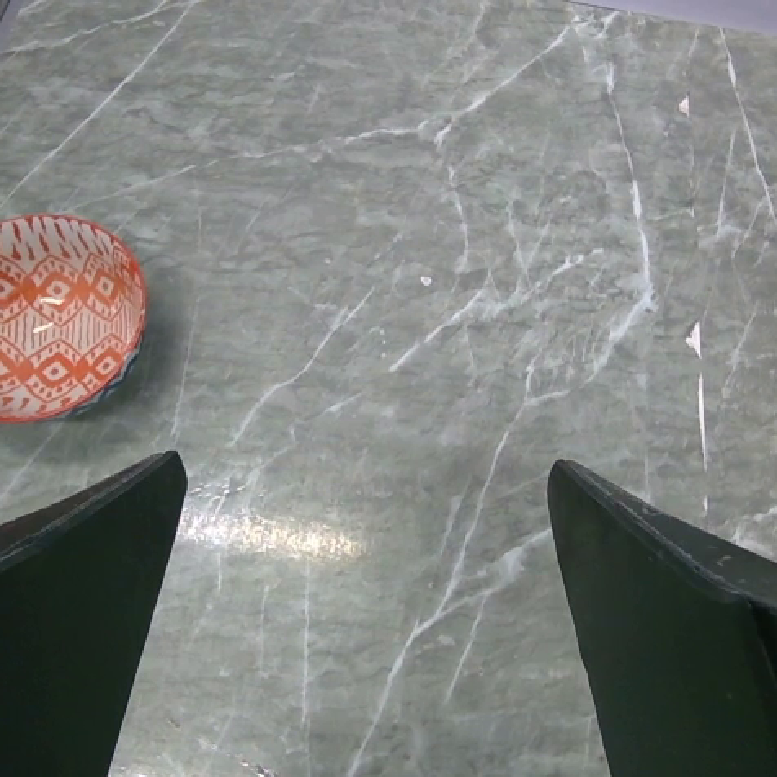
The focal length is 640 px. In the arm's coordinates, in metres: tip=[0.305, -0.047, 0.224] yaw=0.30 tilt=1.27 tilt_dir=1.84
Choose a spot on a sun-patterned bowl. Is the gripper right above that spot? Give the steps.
Sun-patterned bowl: pixel (26, 319)
Going straight down, the gripper lands at: (343, 576)
Error right in the picture ≈ -0.189 m
Error up in the picture ≈ 0.137 m
Picture right, in the arm's axes = (cos(yaw), sin(yaw)) = (cos(0.30), sin(0.30)) = (0.955, 0.296)
Picture up, in the arm's axes = (-sin(yaw), cos(yaw)) = (-0.296, 0.955)
Move = error right × picture right + error up × picture up = -0.189 × (0.955, 0.296) + 0.137 × (-0.296, 0.955) = (-0.221, 0.075) m
Target = tip + move = (0.305, -0.047) + (-0.221, 0.075) = (0.084, 0.028) m
Length of the move = √((-0.221)² + 0.075²) = 0.233 m
Lined up (within 0.02 m)? 0.233 ≥ 0.02, so no
